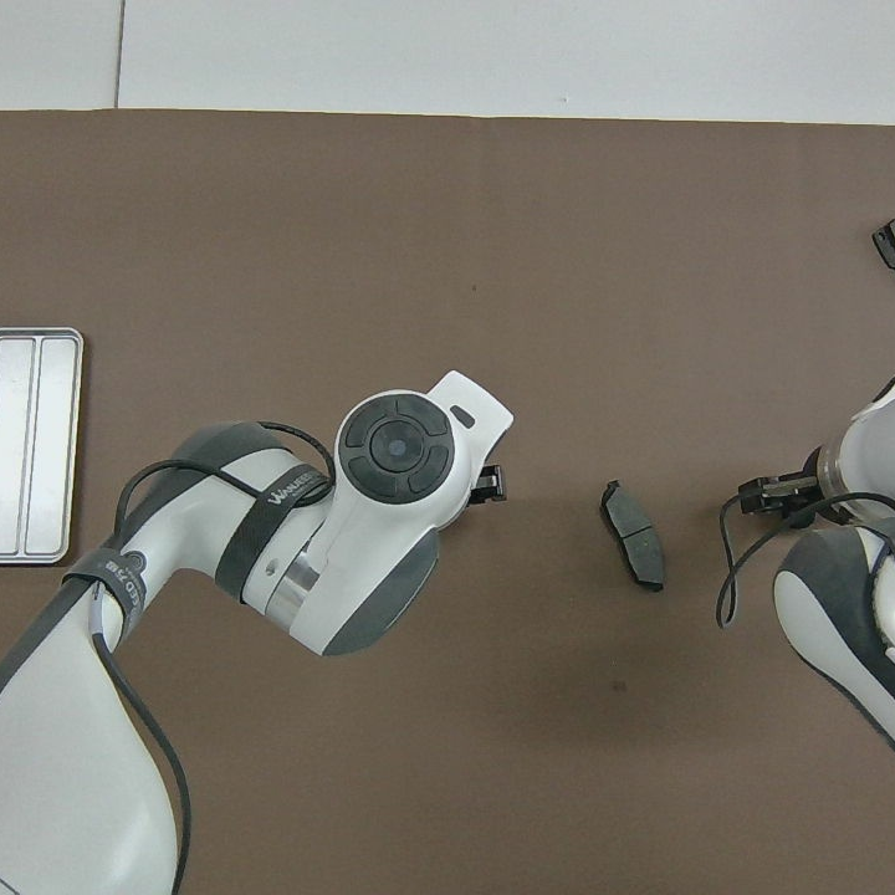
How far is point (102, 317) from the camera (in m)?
0.892
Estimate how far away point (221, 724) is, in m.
0.843
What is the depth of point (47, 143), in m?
0.927
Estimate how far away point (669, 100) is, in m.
0.938
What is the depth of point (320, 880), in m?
0.821
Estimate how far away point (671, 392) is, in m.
0.891
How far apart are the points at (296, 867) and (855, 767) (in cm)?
55.7
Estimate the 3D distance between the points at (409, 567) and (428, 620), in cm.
32.2
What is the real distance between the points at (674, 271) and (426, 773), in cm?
57.6
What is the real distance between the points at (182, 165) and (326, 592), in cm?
59.9
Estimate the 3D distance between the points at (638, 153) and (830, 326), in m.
0.277
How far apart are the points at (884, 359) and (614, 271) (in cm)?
29.7
